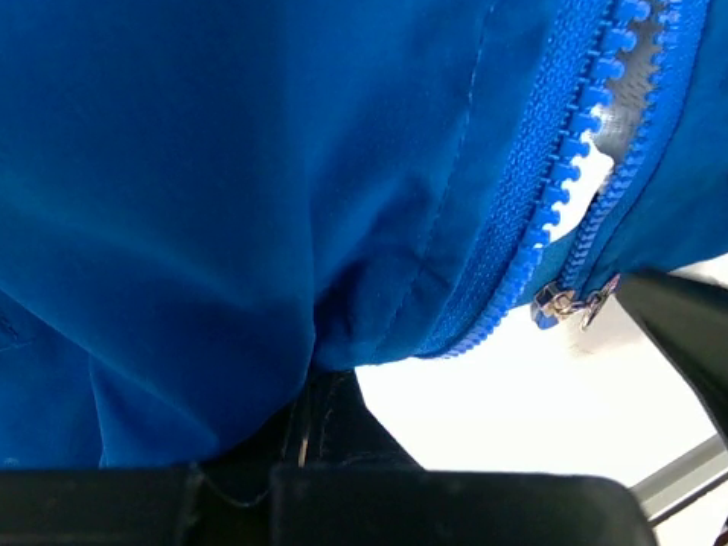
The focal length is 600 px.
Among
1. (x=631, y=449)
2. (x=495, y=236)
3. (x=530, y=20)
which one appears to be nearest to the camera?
(x=530, y=20)

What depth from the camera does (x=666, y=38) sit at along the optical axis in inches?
5.00

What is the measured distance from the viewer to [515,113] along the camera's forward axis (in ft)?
0.389

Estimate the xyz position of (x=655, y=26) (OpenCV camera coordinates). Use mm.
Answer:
(59, -50, 125)

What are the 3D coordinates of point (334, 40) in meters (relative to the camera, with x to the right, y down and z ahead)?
(-0.005, -0.035, 0.091)

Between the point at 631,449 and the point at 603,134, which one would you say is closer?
the point at 603,134

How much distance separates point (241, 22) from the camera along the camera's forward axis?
79 millimetres

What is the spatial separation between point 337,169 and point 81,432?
74 millimetres

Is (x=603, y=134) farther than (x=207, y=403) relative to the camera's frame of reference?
Yes

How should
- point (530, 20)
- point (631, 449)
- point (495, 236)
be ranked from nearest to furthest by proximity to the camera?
point (530, 20) < point (495, 236) < point (631, 449)

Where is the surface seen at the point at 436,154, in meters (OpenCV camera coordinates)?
(0.014, -0.023, 0.116)

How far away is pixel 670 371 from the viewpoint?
25.0 centimetres

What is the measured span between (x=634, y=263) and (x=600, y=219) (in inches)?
1.20

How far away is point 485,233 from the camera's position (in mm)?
131

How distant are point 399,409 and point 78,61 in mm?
137

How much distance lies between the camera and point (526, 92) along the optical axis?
11.7cm

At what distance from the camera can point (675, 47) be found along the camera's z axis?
12.9cm

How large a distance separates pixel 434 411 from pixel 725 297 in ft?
0.301

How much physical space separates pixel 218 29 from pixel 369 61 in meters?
0.028

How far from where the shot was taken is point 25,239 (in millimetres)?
83

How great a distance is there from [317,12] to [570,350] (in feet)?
0.516

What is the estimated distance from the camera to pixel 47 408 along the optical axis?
115mm

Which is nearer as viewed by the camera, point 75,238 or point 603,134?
point 75,238
